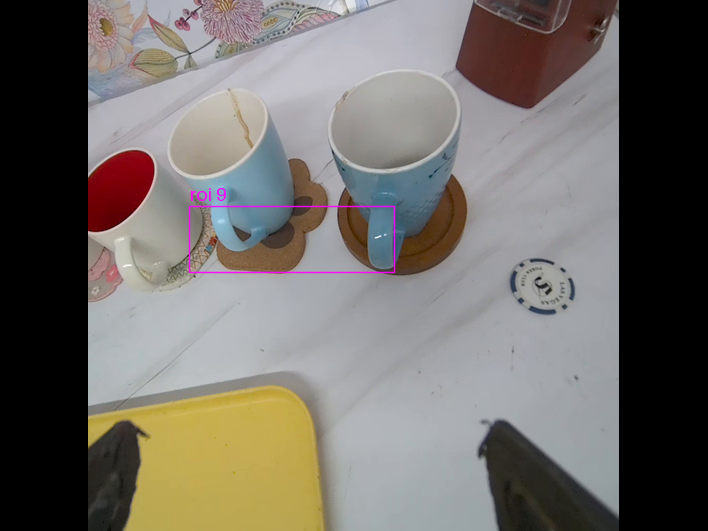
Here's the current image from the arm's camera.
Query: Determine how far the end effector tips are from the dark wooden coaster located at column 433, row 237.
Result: Approximately 8.9 inches.
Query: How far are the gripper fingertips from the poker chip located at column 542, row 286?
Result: Approximately 9.4 inches.
